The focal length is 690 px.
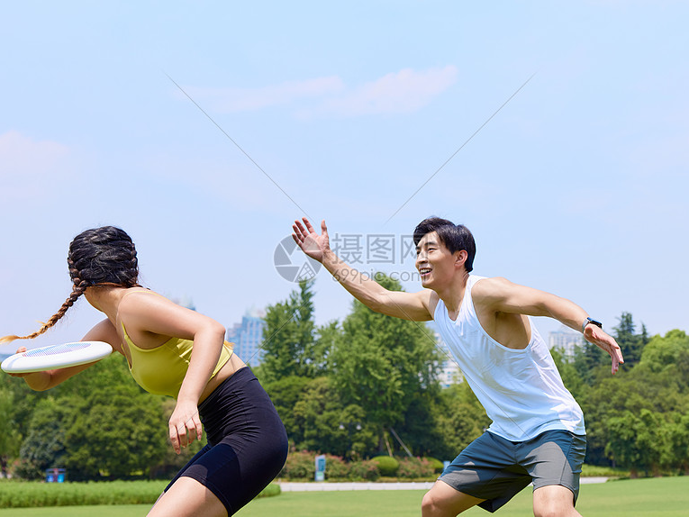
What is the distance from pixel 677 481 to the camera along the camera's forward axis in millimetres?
30670

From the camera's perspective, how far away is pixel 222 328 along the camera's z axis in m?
3.30

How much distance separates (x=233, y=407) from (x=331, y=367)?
4752 cm

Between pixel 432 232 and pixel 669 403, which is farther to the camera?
pixel 669 403

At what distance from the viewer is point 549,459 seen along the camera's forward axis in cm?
483

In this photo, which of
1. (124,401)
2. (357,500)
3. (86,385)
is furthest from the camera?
(86,385)

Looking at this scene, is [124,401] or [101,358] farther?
[124,401]

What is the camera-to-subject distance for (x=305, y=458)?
140ft

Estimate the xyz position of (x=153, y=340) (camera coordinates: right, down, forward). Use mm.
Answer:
(-978, 423, 3555)

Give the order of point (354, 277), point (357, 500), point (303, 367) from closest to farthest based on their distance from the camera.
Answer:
point (354, 277) < point (357, 500) < point (303, 367)

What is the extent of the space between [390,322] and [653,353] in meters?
33.4

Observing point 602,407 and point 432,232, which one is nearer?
point 432,232

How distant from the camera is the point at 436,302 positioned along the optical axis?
5.63 m

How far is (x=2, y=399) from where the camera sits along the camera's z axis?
41455 millimetres

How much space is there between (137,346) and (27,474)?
41.0 meters

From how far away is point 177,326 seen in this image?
131 inches

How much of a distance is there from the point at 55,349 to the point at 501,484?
347cm

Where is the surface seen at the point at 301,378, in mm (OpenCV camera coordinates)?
(-3340, 9309, 53560)

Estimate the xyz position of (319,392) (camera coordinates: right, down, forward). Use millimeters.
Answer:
(-1782, 9478, 49015)

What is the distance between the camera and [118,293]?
3.73 meters

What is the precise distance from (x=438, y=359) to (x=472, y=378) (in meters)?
45.0

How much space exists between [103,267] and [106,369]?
47.2m

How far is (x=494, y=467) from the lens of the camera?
17.6 feet
